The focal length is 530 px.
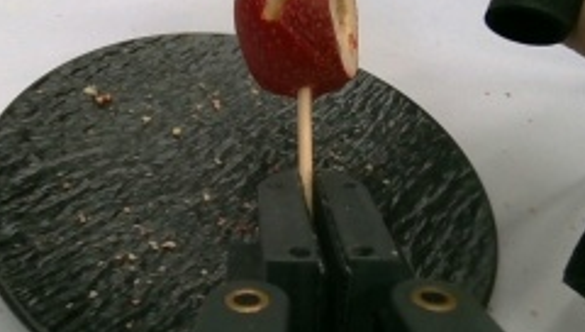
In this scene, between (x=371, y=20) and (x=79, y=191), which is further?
(x=371, y=20)

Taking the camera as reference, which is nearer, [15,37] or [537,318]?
[537,318]

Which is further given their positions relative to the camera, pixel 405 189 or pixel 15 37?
pixel 15 37

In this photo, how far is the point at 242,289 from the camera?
0.073 meters

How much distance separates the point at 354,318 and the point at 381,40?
32.0 centimetres

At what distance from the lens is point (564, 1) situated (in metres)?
0.149

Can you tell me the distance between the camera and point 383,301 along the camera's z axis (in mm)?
75

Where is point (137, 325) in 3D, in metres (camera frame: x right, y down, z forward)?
(-0.049, 0.051, 0.162)

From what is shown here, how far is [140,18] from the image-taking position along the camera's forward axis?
1.092ft

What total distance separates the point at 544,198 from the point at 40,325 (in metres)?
0.243

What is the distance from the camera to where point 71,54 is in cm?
28.9

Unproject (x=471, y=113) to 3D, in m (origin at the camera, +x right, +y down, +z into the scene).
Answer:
(0.106, -0.031, 0.326)

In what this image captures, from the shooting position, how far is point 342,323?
0.255ft

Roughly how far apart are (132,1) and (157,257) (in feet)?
0.719

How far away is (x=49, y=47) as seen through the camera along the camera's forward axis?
0.290 m

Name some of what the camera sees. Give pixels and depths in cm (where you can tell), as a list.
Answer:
- black slate plate [101,186]: 20.7 cm
- wooden skewer [303,142]

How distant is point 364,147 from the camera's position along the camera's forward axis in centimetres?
26.0

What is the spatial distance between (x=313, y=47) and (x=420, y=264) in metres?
0.132
